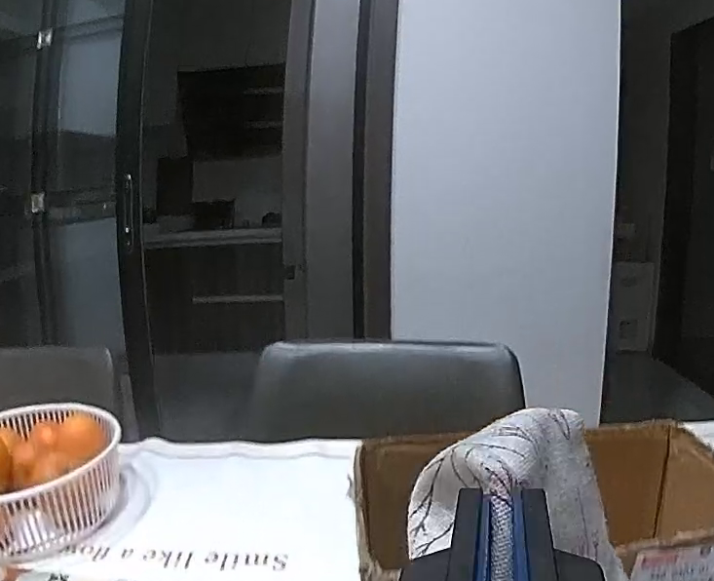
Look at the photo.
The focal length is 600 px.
In this photo, of the point at (585, 299) and the point at (680, 216), the one closer to the camera is the point at (585, 299).
In this photo, of the point at (92, 481) and the point at (664, 333), the one closer to the camera is the point at (92, 481).
In this photo, of the point at (655, 150) and the point at (111, 227), the one closer to the camera is the point at (111, 227).
The Euclidean distance from the point at (92, 481) to the point at (655, 150) measures 3.7 m.
Measured in 3D, the distance from the point at (680, 216) to the point at (111, 227) is 3.1 m.
